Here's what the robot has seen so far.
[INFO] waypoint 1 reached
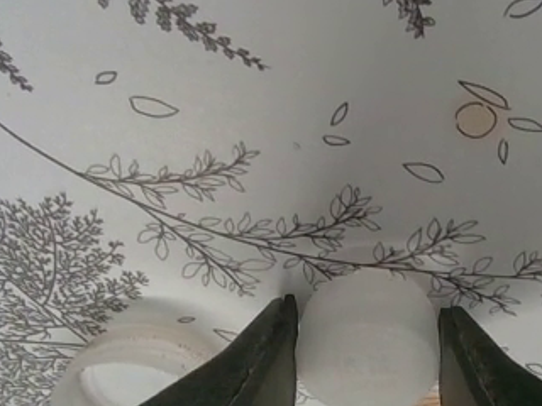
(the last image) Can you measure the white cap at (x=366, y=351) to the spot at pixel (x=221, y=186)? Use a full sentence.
Measured in 3D, the distance from the white cap at (x=366, y=351) to the spot at pixel (x=221, y=186) is 4.5 cm.
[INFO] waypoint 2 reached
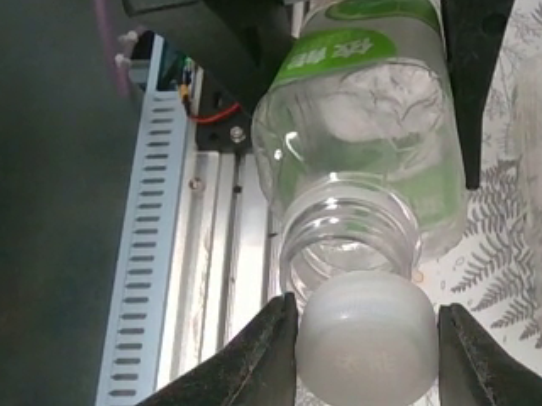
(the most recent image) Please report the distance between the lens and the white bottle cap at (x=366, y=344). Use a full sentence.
From where the picture was taken, the white bottle cap at (x=366, y=344) is about 13.7 cm away.
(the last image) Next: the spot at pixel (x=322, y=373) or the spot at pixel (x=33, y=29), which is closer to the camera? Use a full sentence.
Of the spot at pixel (x=33, y=29) and the spot at pixel (x=322, y=373), the one nearer the lens is the spot at pixel (x=322, y=373).
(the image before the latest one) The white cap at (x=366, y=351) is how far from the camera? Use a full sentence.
The estimated depth of the white cap at (x=366, y=351) from the camera is 13.6 cm.
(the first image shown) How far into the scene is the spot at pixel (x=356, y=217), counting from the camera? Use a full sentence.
The distance from the camera to the spot at pixel (x=356, y=217) is 13.4 cm.
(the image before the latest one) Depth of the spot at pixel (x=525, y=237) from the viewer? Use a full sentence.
The camera is separated from the spot at pixel (x=525, y=237) by 13.0 cm.
